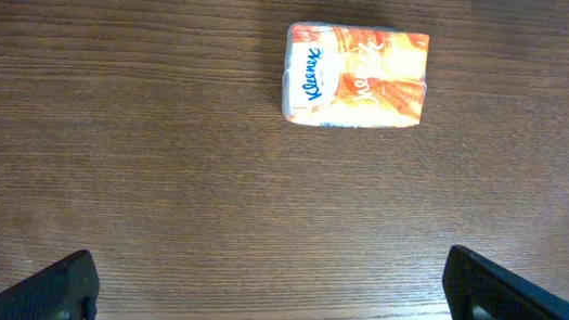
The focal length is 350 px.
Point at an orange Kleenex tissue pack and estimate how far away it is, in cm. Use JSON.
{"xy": [358, 74], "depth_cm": 18.8}
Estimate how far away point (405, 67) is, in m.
0.189
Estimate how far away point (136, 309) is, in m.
0.219
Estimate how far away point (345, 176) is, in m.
0.219
